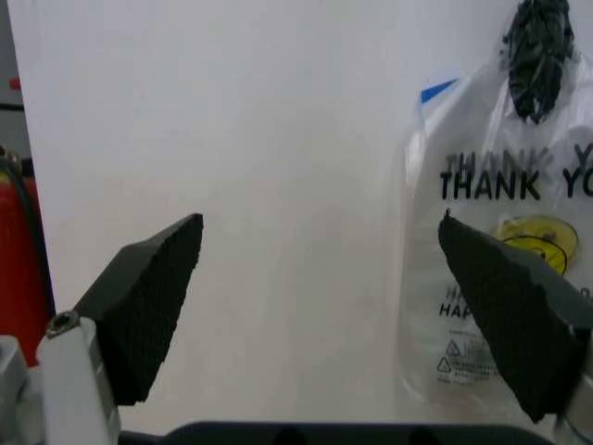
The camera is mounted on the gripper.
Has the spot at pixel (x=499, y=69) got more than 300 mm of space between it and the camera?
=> yes
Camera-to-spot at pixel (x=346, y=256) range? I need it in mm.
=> Looks like 484 mm.
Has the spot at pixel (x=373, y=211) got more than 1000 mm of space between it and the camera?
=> no
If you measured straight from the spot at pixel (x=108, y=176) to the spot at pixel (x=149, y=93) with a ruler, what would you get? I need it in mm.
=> Looks like 132 mm.
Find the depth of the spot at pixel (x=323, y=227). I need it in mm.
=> Estimated at 480 mm.
